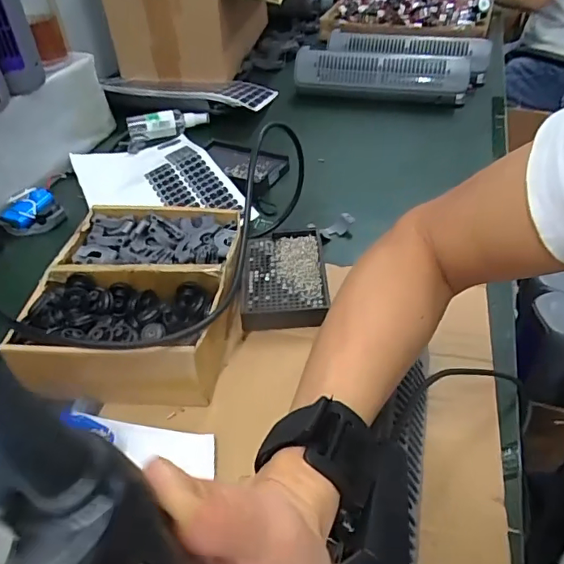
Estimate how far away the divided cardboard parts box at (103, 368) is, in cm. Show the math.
Endpoints: (4, 336), (240, 336)
Actual size ≈ 22.9 cm
Apparent size = 240 - 4 = 236 px
Focal length ≈ 510 px
Distance from the camera = focal length × actual size / apparent size = 510 × 22.9 / 236 = 49.5 cm
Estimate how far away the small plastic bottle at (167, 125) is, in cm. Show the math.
Endpoints: (127, 130), (209, 117)
Actual size ≈ 13.6 cm
Apparent size = √((209 - 127)² + (130 - 117)²) = 83 px
Distance from the camera = focal length × actual size / apparent size = 510 × 13.6 / 83 = 83.6 cm
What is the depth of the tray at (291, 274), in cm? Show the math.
Endpoints: (285, 232), (285, 328)
Actual size ≈ 10.5 cm
Apparent size = 328 - 232 = 96 px
Distance from the camera = focal length × actual size / apparent size = 510 × 10.5 / 96 = 55.8 cm
